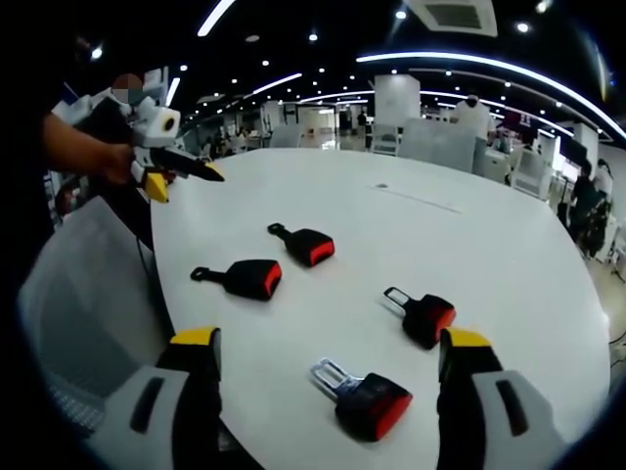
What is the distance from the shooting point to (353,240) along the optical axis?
35.4 cm

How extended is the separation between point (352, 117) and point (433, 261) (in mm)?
6321

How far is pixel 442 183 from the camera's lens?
643mm

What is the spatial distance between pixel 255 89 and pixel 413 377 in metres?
6.987

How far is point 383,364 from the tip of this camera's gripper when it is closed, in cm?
9.2

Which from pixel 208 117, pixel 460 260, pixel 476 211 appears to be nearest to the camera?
pixel 460 260

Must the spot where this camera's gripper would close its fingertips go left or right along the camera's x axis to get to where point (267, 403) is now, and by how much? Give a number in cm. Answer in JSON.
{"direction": "left", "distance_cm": 5.1}

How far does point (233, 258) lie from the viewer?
0.324 meters

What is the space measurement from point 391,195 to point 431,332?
436 mm

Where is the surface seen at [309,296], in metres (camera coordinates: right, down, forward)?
(-0.014, 0.069, 0.251)

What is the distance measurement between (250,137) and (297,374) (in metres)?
6.028

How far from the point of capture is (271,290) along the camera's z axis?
0.812ft

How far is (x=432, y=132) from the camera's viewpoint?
2.999 ft

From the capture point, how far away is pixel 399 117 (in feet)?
12.587

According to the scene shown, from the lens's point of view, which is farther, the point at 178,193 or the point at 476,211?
the point at 178,193

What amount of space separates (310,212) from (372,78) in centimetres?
585.1

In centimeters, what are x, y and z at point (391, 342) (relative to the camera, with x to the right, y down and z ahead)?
(7.4, 10.5, 18.9)

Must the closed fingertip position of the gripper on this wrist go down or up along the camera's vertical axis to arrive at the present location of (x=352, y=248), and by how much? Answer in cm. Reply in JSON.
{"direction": "up", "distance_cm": 5.0}

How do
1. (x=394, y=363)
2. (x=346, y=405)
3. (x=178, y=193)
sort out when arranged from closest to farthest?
(x=346, y=405) < (x=394, y=363) < (x=178, y=193)

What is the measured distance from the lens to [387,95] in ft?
12.429

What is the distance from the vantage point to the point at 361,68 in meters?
3.705

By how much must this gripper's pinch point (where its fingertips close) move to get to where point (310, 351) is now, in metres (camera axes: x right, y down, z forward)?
(-0.014, 0.049, 0.062)

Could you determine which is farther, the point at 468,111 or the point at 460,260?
the point at 468,111

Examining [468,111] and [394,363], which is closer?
[394,363]

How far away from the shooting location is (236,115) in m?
5.334

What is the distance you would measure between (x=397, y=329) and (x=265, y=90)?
7.102 m

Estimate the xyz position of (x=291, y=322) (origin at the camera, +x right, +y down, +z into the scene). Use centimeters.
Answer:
(-3.2, 9.1, 21.8)
